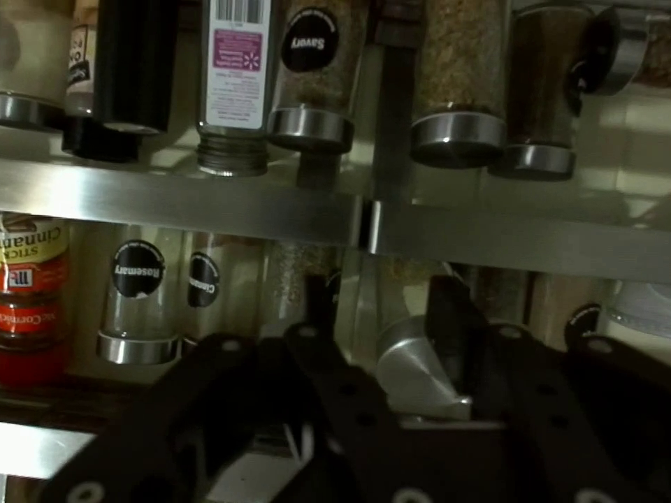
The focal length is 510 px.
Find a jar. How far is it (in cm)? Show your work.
Pixel: (459, 126)
Opposite edges: (415, 81), (505, 85)
Span in the image = √((505 - 415)² + (85 - 81)²) = 90 px
Real span ≈ 4.0 cm
Distance from the camera = focal length × real span / span in the image = 510 × 4.0 / 90 = 22.7 cm
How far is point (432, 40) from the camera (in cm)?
24.1
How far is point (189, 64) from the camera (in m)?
0.298
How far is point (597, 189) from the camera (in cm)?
31.2
